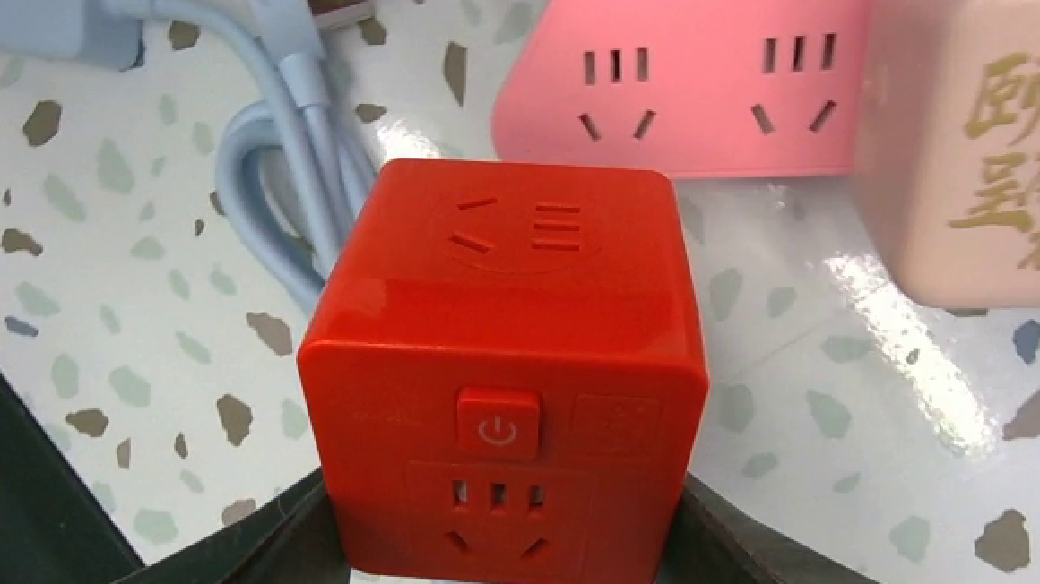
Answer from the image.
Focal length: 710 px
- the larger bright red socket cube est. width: 5.8 centimetres
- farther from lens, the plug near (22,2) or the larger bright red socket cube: the plug
